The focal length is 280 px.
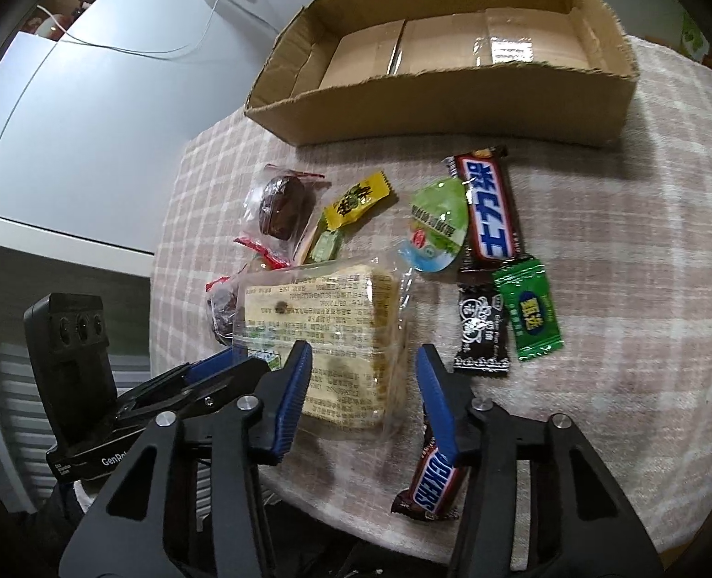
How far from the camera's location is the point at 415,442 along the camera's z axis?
0.14 metres

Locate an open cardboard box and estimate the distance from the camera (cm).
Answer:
[451,108], 12.1 cm

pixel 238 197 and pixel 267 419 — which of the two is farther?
pixel 238 197

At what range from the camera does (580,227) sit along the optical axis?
0.11 metres

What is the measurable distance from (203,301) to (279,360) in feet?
0.57

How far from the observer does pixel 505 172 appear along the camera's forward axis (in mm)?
135

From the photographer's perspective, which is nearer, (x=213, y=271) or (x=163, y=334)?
(x=213, y=271)

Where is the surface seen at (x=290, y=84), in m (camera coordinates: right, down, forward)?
(-0.060, -0.182, 0.198)

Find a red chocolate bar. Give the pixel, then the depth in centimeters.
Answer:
[492,208], 12.1 centimeters

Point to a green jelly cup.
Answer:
(437, 226)

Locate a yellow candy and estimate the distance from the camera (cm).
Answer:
[355, 199], 17.5 cm

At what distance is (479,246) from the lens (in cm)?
12.4

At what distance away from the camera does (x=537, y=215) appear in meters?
0.12

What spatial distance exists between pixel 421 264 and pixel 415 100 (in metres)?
0.09

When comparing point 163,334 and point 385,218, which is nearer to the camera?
point 385,218

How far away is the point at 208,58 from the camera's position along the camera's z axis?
15.31 inches

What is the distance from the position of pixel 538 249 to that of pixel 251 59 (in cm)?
73.9

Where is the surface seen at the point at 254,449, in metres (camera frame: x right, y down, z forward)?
(-0.027, 0.043, 0.063)

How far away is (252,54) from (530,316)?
773mm

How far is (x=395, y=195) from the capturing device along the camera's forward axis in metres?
0.17

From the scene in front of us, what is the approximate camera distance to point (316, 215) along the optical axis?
20.2cm
